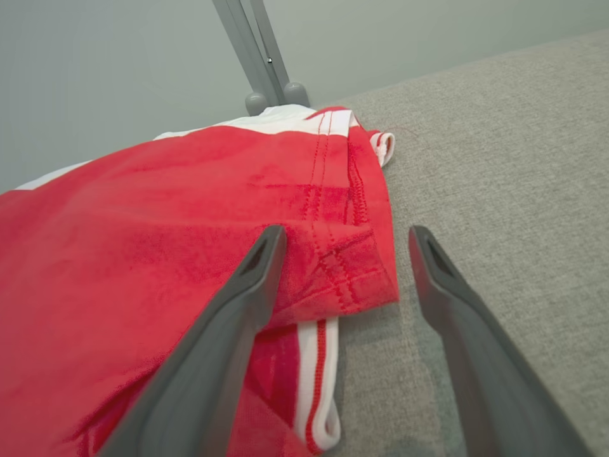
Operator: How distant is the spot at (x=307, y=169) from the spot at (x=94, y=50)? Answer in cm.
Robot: 48.6 cm.
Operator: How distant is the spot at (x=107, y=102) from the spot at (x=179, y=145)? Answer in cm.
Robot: 44.2 cm.
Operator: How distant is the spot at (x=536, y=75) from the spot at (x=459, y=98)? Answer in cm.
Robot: 5.5 cm.
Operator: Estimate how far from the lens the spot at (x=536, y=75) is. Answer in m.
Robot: 0.186 m.
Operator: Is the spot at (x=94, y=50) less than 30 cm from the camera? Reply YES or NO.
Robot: NO.
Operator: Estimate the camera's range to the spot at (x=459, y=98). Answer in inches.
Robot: 7.6 in.
